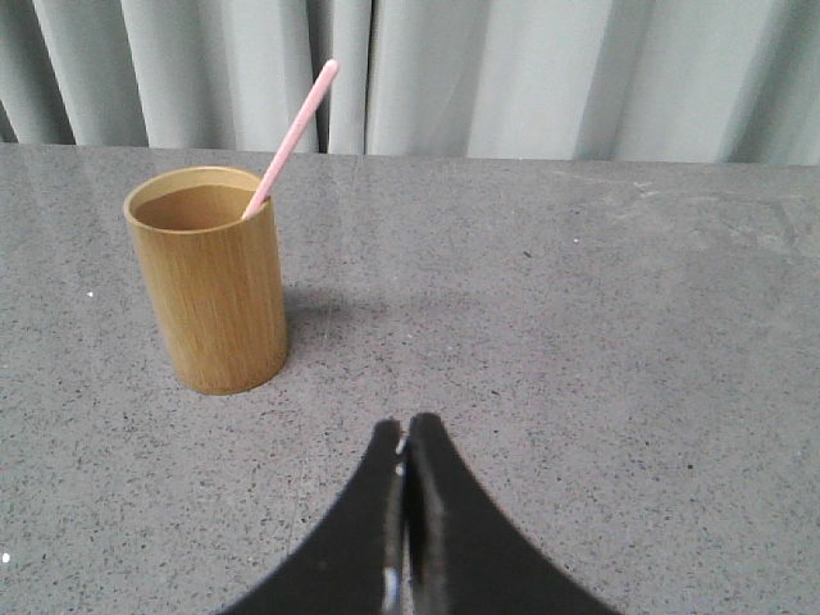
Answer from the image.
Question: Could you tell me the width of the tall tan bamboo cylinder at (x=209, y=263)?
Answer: 7.7 cm

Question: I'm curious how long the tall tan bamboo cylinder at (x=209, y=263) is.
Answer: 14.7 cm

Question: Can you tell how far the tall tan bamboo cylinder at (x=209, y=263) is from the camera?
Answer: 35.3 cm

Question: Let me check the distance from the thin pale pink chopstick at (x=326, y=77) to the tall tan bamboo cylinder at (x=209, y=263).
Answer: 12.0 cm

